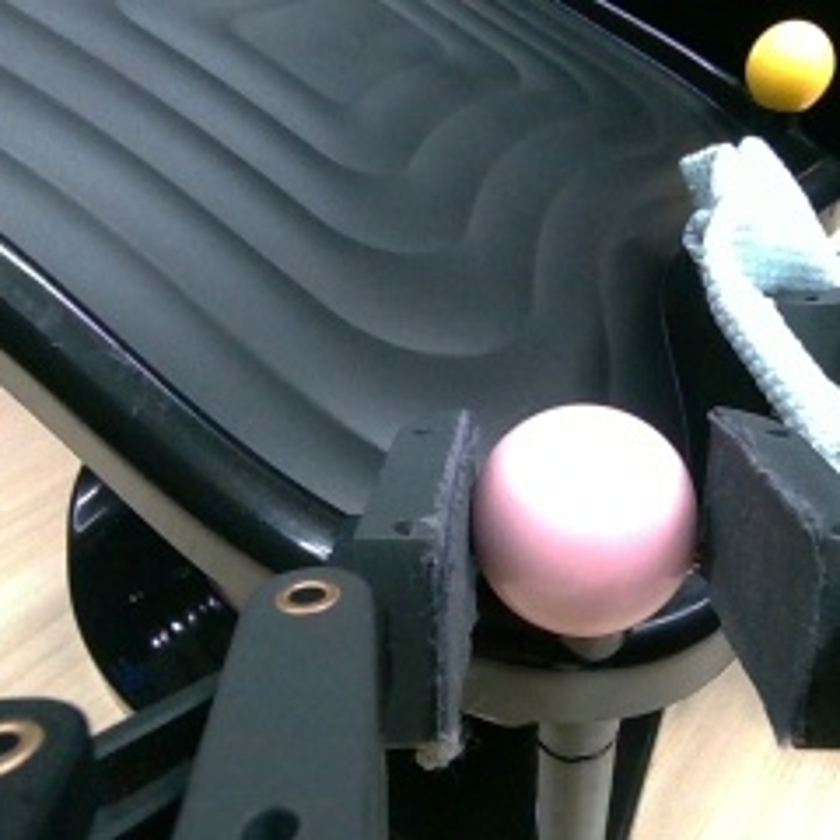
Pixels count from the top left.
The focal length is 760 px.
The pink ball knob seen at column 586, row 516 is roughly 2.9cm across.
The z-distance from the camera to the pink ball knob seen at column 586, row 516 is 9.2cm.
